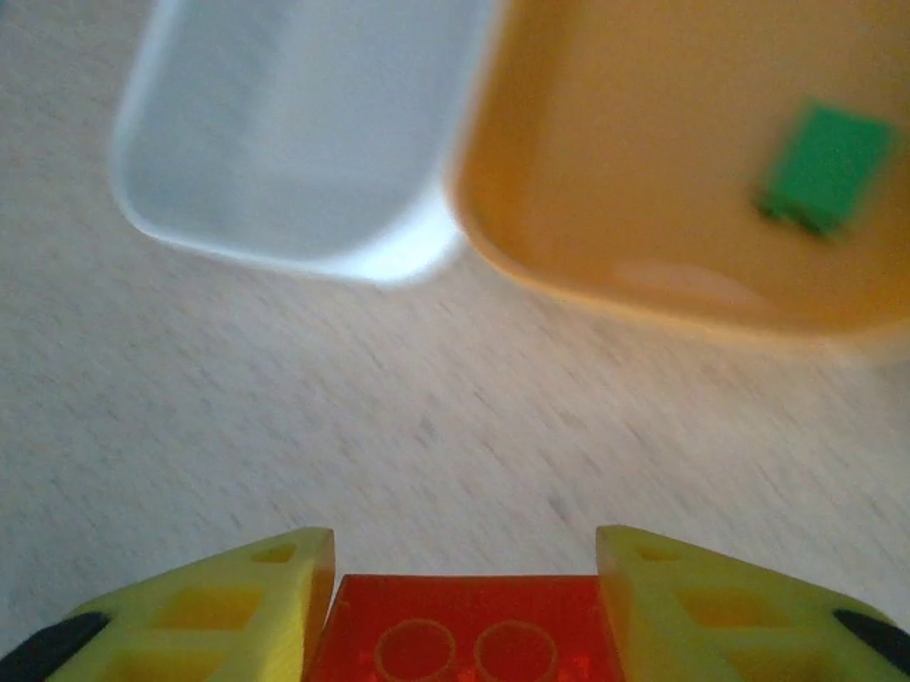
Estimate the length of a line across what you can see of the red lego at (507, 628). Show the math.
True span: about 4.1 cm
Opposite edges: (327, 628), (606, 628)
Span in pixels = 606 - 327 = 279 px
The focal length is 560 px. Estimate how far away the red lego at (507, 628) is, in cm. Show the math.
Depth = focal length * true span / span in pixels = 560 * 4.1 / 279 = 8.2 cm
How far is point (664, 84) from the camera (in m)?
0.23
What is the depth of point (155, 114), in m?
0.25
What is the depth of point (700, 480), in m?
0.21
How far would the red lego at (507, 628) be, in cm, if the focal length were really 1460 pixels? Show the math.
Depth = focal length * true span / span in pixels = 1460 * 4.1 / 279 = 21.5 cm
